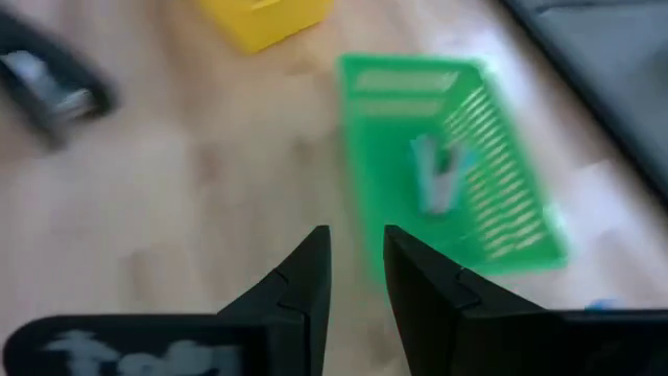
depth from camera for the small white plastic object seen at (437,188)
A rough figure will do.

25 centimeters

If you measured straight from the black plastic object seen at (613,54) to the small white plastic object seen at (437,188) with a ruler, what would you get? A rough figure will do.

32 centimeters

